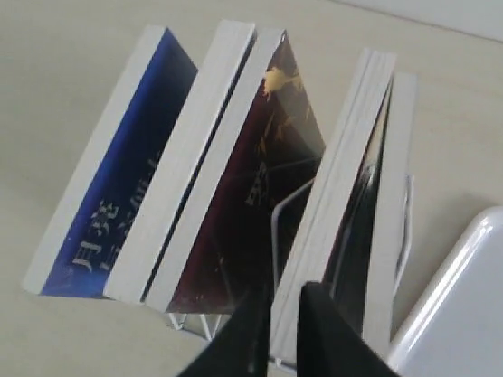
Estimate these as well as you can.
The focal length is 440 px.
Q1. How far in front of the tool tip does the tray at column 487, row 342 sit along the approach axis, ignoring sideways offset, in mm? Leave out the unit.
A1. 185

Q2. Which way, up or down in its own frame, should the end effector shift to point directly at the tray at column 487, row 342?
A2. down

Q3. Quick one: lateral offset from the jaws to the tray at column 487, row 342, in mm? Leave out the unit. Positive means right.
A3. 157

